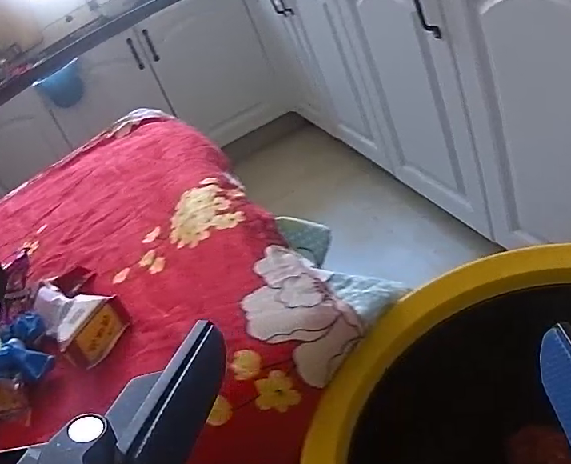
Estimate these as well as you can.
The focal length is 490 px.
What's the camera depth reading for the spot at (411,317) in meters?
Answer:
0.310 meters
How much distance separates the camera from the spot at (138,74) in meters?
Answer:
1.691 meters
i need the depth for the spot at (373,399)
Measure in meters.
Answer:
0.292 meters
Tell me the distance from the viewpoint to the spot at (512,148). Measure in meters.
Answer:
0.684 meters
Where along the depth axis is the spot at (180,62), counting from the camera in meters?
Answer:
1.724 meters
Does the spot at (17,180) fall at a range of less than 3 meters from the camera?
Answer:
yes
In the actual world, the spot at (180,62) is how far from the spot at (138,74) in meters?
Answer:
0.162 meters
